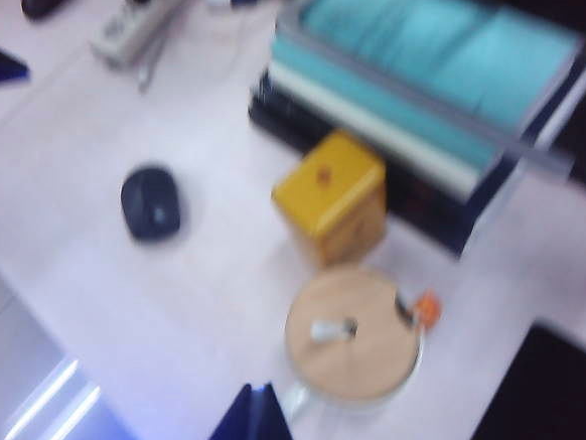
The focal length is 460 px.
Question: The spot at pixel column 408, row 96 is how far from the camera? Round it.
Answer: About 16 in.

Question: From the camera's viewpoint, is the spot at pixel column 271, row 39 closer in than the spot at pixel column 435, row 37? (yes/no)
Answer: No.

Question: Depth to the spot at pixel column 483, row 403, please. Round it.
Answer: About 16 in.

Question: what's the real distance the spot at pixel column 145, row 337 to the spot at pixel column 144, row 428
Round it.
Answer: About 3 in.

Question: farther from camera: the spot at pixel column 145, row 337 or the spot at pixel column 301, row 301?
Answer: The spot at pixel column 145, row 337.

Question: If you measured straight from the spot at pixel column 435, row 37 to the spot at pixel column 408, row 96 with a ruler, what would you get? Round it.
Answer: About 3 in.

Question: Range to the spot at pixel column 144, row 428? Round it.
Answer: About 17 in.

